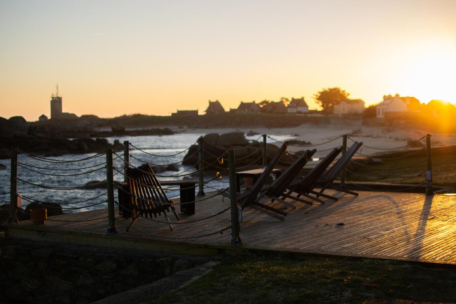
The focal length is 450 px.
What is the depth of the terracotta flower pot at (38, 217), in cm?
715.2
